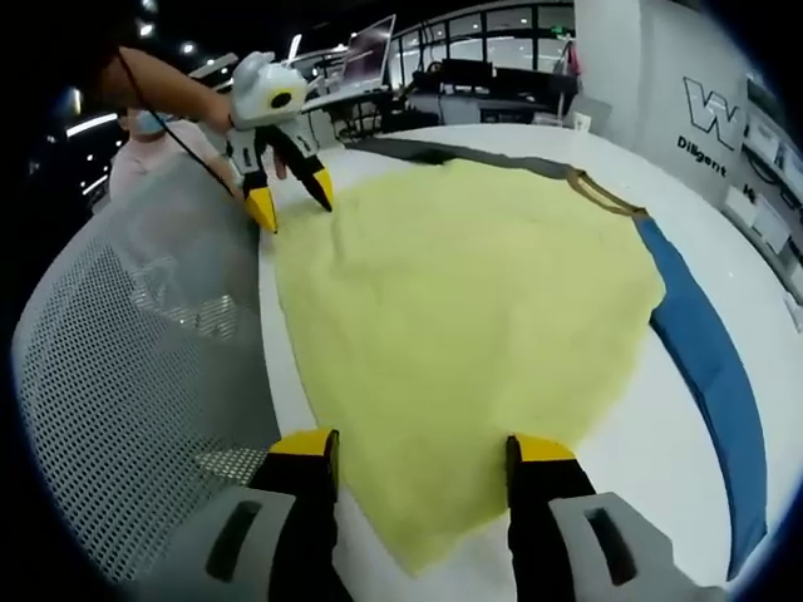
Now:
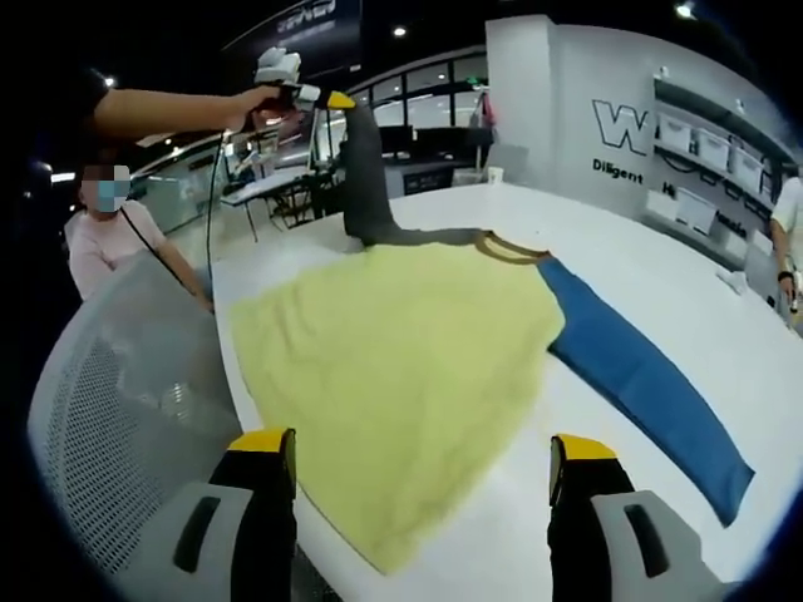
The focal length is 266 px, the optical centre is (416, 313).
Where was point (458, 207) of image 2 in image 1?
[544, 145]
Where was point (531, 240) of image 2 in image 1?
[623, 193]
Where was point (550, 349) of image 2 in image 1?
[650, 317]
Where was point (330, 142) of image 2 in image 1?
[403, 72]
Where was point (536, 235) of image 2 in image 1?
[627, 190]
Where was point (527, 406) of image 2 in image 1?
[622, 382]
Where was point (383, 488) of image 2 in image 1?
[435, 461]
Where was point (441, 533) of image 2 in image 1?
[493, 533]
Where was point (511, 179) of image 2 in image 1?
[596, 132]
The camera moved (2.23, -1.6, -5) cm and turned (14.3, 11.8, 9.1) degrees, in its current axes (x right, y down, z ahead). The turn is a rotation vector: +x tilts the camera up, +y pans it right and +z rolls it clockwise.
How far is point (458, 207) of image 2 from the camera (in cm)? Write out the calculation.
Match in image 1: (544, 145)
Lens distortion: too large to triangulate
Depth ≈ 67.2 cm
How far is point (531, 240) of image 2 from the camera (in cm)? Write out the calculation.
Match in image 1: (623, 193)
Lens distortion: too large to triangulate
Depth ≈ 47.2 cm
